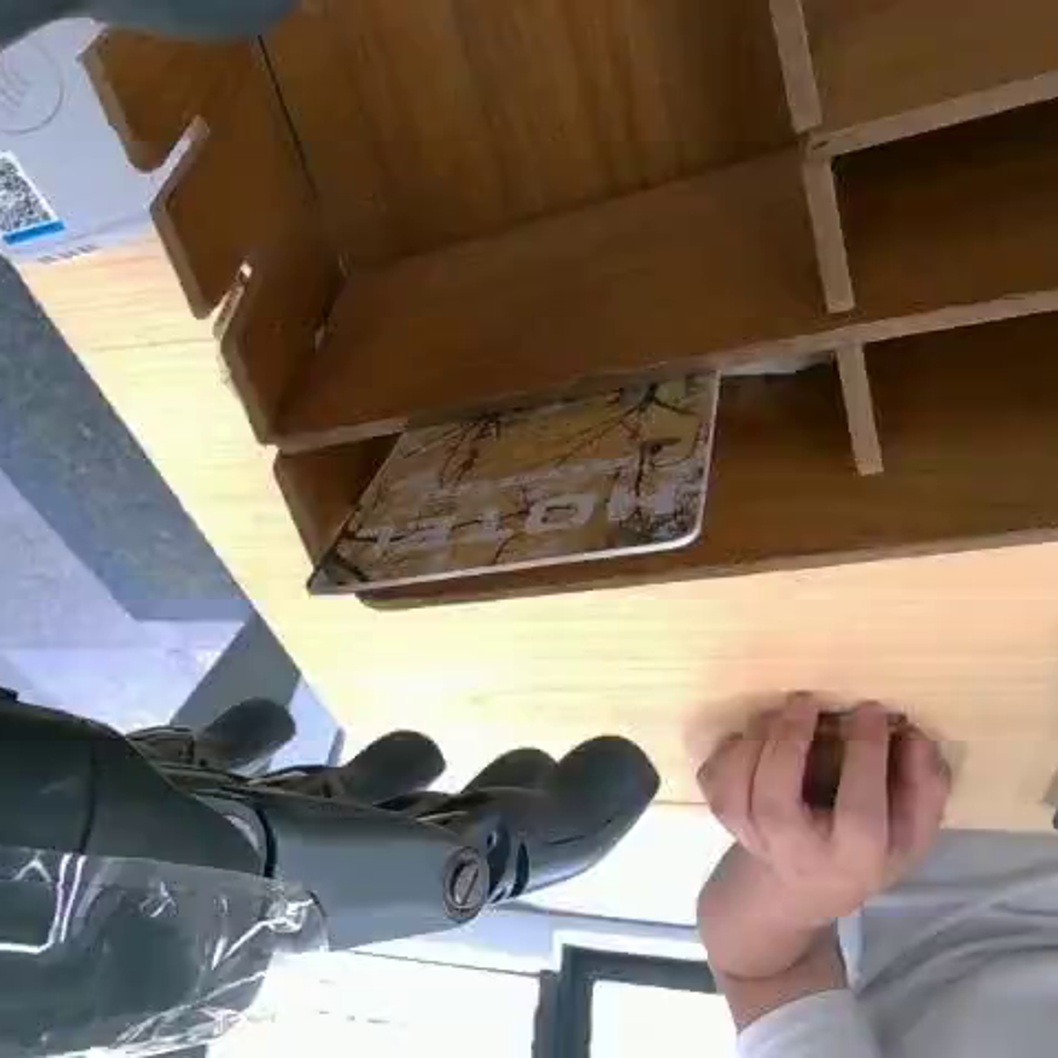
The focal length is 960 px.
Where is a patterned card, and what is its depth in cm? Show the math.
Pixel: (563, 483)
Opposite edges: (358, 508), (709, 458)
Span in pixels = sqrt((709 - 358)**2 + (508 - 458)**2) = 355 px
Real span ~ 5.5 cm
Depth = focal length * real span / span in pixels = 960 * 5.5 / 355 = 14.9 cm
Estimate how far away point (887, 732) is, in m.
0.460
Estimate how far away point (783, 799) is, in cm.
45.7
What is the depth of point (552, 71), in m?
0.180
